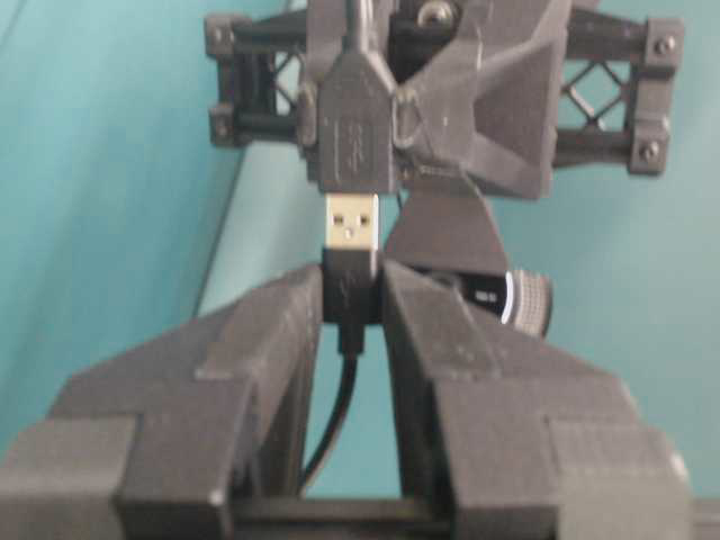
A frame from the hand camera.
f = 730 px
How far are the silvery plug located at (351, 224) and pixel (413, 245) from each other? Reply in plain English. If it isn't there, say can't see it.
About 12cm, straight-line.
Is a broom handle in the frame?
No
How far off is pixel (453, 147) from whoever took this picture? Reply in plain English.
About 14cm from the camera.
